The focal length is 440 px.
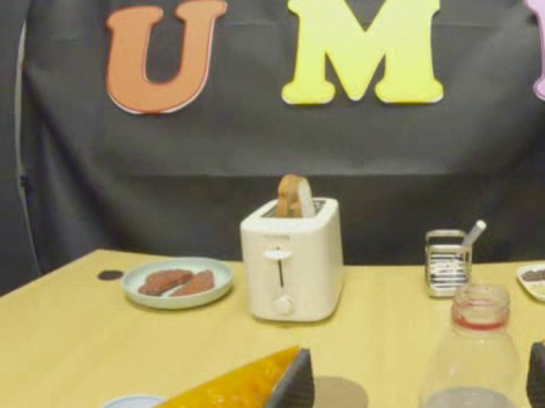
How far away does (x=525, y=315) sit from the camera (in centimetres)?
52.3

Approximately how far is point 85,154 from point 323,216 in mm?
734

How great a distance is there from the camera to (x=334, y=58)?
2.953 ft

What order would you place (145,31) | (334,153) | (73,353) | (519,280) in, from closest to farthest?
(73,353) → (519,280) → (334,153) → (145,31)

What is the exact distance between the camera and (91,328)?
0.594m

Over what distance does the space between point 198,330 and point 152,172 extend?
21.02 inches

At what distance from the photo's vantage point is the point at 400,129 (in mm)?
873

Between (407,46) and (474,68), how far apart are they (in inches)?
6.06

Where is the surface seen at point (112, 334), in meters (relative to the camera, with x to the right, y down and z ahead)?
(-0.239, 0.205, 0.578)

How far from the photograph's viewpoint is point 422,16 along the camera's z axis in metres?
0.850

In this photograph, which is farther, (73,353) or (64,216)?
(64,216)

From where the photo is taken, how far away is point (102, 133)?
1048 mm

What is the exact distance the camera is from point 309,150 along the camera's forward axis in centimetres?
92.2

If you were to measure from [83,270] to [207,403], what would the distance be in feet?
2.798

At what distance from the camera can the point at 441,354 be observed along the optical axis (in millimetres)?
206

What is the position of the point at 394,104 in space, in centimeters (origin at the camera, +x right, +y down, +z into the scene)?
(24.5, -23.8, 87.3)

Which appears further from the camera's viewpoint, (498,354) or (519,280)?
(519,280)
